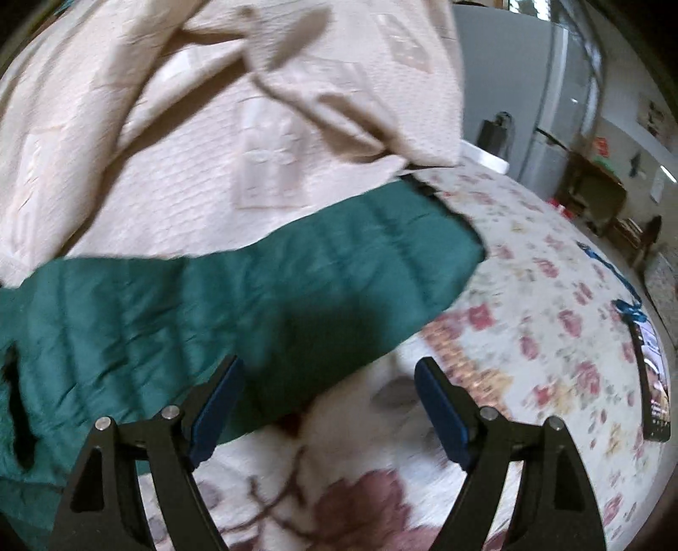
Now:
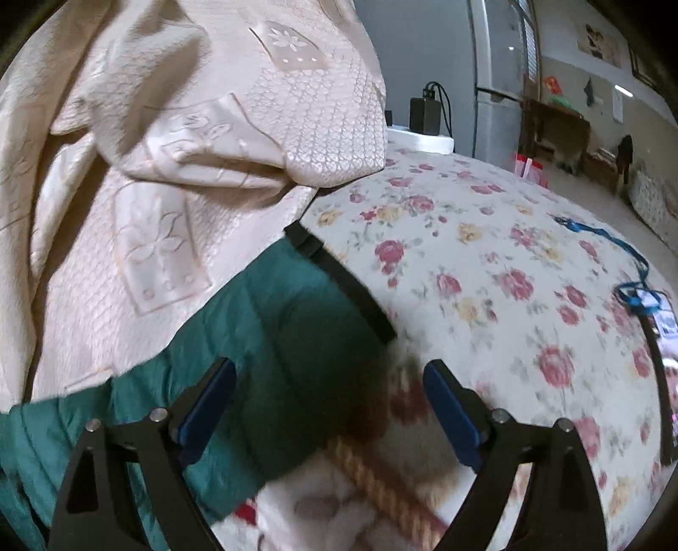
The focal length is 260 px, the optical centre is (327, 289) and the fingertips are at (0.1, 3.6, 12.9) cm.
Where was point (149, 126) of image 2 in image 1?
[287, 60]
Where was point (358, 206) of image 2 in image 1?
[439, 185]
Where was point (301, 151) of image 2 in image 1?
[406, 128]
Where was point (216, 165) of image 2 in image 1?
[343, 113]
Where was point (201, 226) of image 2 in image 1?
[309, 156]
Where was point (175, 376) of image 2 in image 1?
[266, 266]
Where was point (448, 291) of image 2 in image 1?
[504, 256]
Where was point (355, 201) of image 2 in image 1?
[436, 181]
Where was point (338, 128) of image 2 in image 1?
[431, 123]
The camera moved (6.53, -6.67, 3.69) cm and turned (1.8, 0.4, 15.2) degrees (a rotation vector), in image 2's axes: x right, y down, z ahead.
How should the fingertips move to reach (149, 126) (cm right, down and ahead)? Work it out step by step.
Same point in image 1: (287, 60)
Lens distortion: too large to triangulate
Estimated depth ≈ 17.2 cm
Right of the camera ≈ -17.5 cm
Down from the camera ≈ -16.0 cm
Offset = (right, down, depth) - fingertips = (-17.5, -16.0, 17.2) - (0.1, 3.6, 12.9) = (-17.6, -19.6, 4.3) cm
Would closing now pinch that exact spot? no
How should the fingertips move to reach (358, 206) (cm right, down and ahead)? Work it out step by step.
Same point in image 1: (439, 185)
Lens distortion: too large to triangulate
Estimated depth ≈ 24.7 cm
Right of the camera ≈ 3.1 cm
Down from the camera ≈ -8.2 cm
Offset = (right, down, depth) - fingertips = (3.1, -8.2, 24.7) - (0.1, 3.6, 12.9) = (3.0, -11.8, 11.8) cm
Would closing now pinch that exact spot? no
